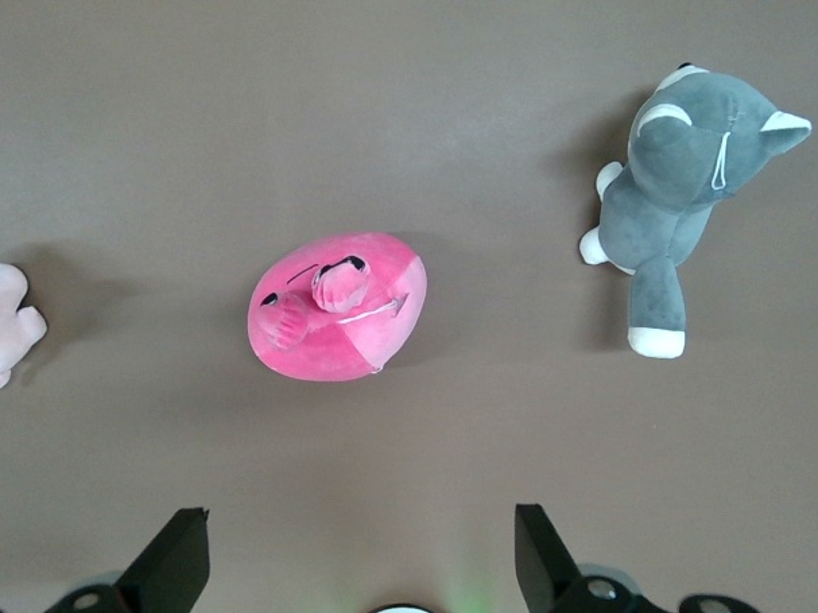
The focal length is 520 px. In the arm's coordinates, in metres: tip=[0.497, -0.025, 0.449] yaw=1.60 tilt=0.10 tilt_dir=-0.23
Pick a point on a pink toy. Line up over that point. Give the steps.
Pink toy: at (334, 309)
Where the gripper would land: (390, 315)
Offset right in the image ≈ -0.044 m
Offset up in the image ≈ 0.017 m
Image right, in the arm's axes = (cos(yaw), sin(yaw)) = (cos(1.60), sin(1.60)) = (-0.029, 1.000)
Image up, in the arm's axes = (-sin(yaw), cos(yaw)) = (-1.000, -0.029)
Move = offset right × image right + offset up × image up = -0.044 × (-0.029, 1.000) + 0.017 × (-1.000, -0.029) = (-0.016, -0.044) m
New position = tip + move = (0.497, -0.025) + (-0.016, -0.044) = (0.481, -0.069) m
Length of the move = √((-0.016)² + (-0.044)²) = 0.047 m
Lined up before moving (within 0.02 m)? 0.047 ≥ 0.02, so no
